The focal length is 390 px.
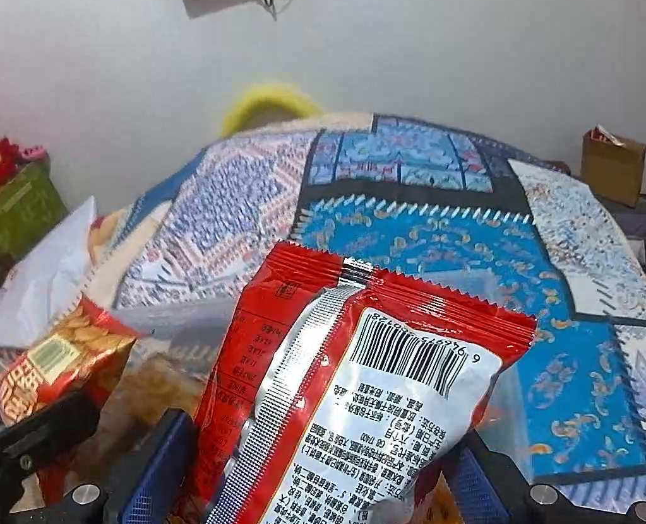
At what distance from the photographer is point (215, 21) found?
1.029 m

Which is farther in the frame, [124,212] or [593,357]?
[124,212]

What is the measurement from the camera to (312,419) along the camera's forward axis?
3.54 inches

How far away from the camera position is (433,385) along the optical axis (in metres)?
0.089

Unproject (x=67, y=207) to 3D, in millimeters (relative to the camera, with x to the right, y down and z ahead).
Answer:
(-1149, -292, 1498)

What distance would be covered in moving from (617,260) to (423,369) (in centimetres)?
32.8

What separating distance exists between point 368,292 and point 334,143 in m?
0.367

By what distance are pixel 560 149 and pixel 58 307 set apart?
1.559 meters

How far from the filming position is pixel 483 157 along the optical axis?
42.5cm

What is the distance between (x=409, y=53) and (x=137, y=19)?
876 mm

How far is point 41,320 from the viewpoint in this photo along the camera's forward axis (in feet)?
2.153

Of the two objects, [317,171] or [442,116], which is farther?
[442,116]

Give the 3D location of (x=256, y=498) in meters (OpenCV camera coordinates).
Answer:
(-0.017, 0.059, 0.084)

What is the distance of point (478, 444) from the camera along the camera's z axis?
0.087 meters

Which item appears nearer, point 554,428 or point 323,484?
point 323,484

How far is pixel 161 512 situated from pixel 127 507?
17 mm

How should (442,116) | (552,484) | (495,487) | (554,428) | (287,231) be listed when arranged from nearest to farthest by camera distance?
(495,487) < (552,484) < (554,428) < (287,231) < (442,116)

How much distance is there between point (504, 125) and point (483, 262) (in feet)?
3.636

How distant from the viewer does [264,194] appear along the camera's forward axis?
1.315 feet

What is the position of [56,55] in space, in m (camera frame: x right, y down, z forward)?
(-0.966, -0.824, 1.056)

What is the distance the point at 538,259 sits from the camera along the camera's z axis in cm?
28.6

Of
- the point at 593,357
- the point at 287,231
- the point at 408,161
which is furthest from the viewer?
the point at 408,161

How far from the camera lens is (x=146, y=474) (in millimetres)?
73
